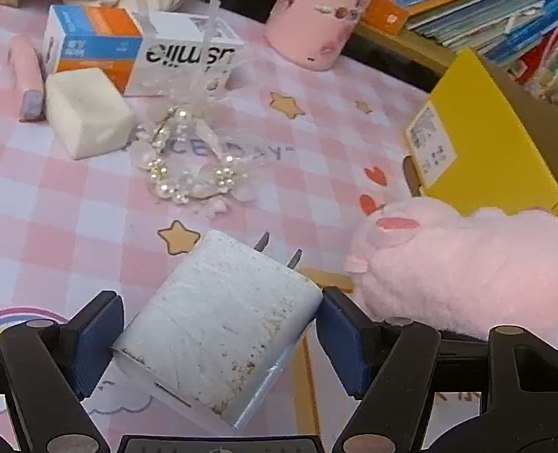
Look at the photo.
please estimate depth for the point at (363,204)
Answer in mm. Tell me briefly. From the lens, the point at (363,204) is about 401 millimeters away.
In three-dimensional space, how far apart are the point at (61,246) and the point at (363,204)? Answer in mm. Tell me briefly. The point at (363,204) lies at a distance from the point at (61,246) of about 239 millimeters.
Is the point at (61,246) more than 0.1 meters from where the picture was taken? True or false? True
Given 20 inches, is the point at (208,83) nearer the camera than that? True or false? True
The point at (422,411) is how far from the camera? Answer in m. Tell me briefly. The distance between the lens and the point at (422,411) is 0.074 meters.
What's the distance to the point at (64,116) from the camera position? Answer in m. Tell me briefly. The point at (64,116) sits 0.279 meters from the camera.
